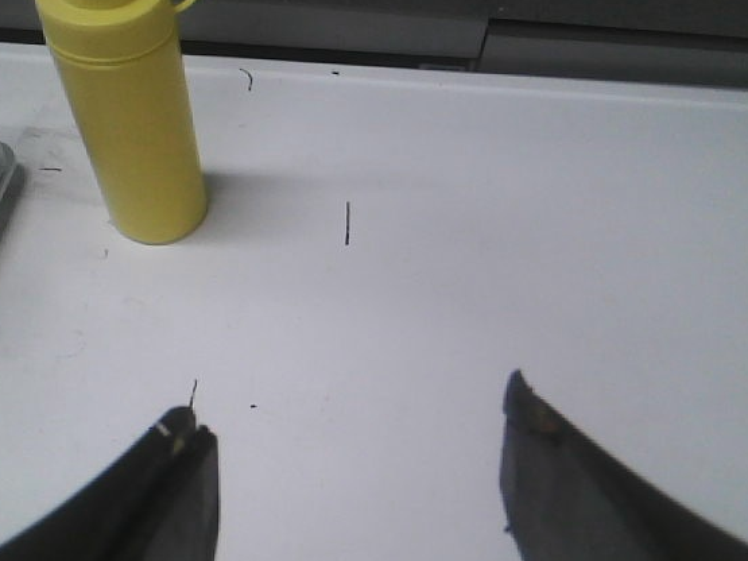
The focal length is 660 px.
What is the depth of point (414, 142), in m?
0.499
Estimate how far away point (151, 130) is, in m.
0.350
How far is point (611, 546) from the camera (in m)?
0.071
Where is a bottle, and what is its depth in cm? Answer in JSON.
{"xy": [105, 11], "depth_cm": 30.2}
